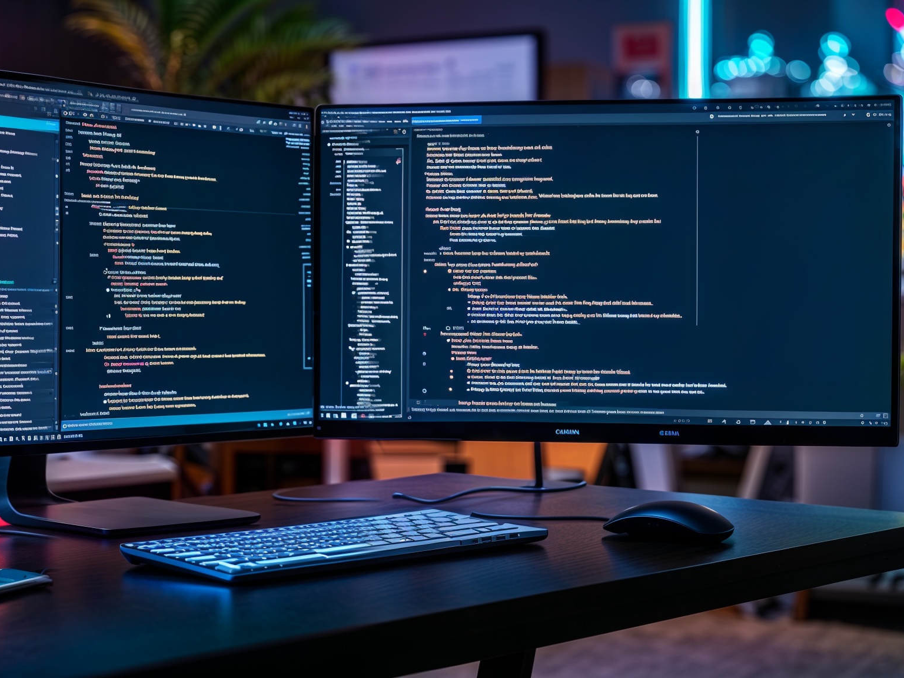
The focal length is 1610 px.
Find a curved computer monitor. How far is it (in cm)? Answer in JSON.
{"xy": [610, 272], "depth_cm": 171.9}
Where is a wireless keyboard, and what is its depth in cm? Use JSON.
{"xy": [327, 543], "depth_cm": 141.9}
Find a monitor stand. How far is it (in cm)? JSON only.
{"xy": [96, 514], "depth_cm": 165.1}
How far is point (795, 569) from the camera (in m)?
1.525
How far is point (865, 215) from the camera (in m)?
1.687
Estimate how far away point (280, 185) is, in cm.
173.7
